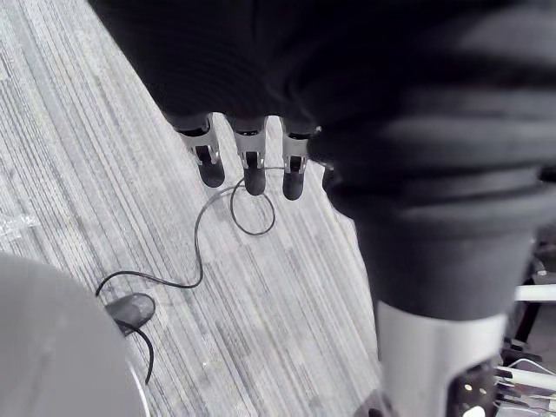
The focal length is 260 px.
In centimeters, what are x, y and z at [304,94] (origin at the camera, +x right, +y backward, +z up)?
(0.5, -6.2, 2.9)

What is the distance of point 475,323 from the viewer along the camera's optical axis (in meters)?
0.06

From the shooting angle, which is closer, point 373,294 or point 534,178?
point 534,178

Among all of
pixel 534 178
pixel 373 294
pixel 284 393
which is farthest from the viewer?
pixel 284 393

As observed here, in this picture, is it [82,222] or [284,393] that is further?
[284,393]

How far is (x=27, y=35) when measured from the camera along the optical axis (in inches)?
19.28

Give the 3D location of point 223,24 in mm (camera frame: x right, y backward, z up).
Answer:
(-15, -64, 47)

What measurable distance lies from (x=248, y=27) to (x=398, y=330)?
0.09m

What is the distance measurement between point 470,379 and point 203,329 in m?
0.62

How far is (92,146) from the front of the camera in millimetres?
528

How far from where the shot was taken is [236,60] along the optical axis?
74 mm

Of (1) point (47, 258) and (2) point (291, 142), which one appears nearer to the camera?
(2) point (291, 142)

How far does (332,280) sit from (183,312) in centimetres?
44.7

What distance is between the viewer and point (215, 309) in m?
0.62

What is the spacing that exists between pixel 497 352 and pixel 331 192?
6.1 centimetres

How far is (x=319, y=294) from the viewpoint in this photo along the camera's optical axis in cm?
78.9

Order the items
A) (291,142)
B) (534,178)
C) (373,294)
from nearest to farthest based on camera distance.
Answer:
(534,178) < (373,294) < (291,142)

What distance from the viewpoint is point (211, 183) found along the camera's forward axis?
0.567 ft

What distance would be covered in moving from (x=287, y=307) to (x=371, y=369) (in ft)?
1.27

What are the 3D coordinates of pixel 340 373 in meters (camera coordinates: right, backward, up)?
(0.165, -0.784, -0.465)

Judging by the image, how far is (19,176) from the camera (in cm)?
46.5

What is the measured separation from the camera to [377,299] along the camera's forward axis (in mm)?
77

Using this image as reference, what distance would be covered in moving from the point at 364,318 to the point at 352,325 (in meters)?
0.06
